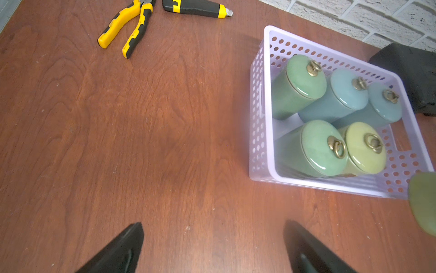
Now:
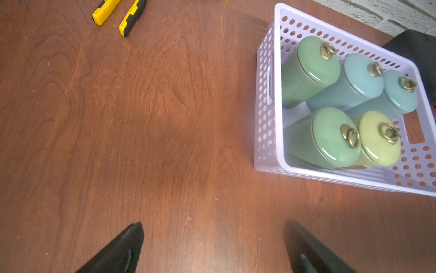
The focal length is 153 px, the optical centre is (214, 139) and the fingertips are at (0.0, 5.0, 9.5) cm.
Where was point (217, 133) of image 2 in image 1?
[214, 145]
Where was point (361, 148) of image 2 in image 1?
[348, 158]
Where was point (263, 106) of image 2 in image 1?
[256, 119]
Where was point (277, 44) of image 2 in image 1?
[267, 63]
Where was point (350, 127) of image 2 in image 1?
[336, 139]
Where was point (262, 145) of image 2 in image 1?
[256, 156]
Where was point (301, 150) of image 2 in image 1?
[293, 160]
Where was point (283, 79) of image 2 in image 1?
[273, 94]
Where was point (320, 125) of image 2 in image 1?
[308, 137]
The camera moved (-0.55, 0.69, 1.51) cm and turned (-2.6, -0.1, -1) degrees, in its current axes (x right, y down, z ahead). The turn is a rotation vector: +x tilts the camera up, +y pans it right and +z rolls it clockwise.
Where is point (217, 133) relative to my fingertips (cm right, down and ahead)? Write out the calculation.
In image 1: (214, 145)
Lens distortion: small
Without the rotation = (214, 145) rotated by (2.6, 0.1, 1) degrees = (214, 138)
Shift in y = 138 - 133 = 5 px, too small to triangulate
Depth by eye ≈ 25.2 cm
Right of the camera = (x - centre x) × depth / focal length = (217 - 214) × 25.2 / 153 = 0.5 cm
Down from the camera = (y - centre y) × depth / focal length = (133 - 139) × 25.2 / 153 = -1.0 cm
Offset = (right, down, depth) - fingertips = (0.5, -1.0, 25.2) - (0.0, 5.0, 9.5) = (0.5, -6.0, 15.7) cm
Would closing now pinch that exact spot? no
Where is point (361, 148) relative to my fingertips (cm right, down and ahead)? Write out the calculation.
In image 1: (348, 158)
Lens distortion: small
Without the rotation = (348, 158) rotated by (2.6, 0.1, 1) degrees = (348, 153)
Shift in x = 348 - 361 = -13 px
Pixels from centre = 348 - 214 = 134 px
Depth = (focal length × move right - pixels from centre × move ahead) / shift = (153 × (-0.55) - 134 × 1.51) / (-13) = (-84.15 - 202.34) / (-13) = -286.49 / (-13) = 22.0 cm
Right of the camera = (x - centre x) × depth / focal length = (361 - 214) × 22.0 / 153 = 21.1 cm
Down from the camera = (y - centre y) × depth / focal length = (148 - 139) × 22.0 / 153 = 1.3 cm
Offset = (right, down, depth) - fingertips = (21.1, 1.3, 22.0) - (0.0, 5.0, 9.5) = (21.1, -3.7, 12.5) cm
Would closing now pinch that exact spot? no
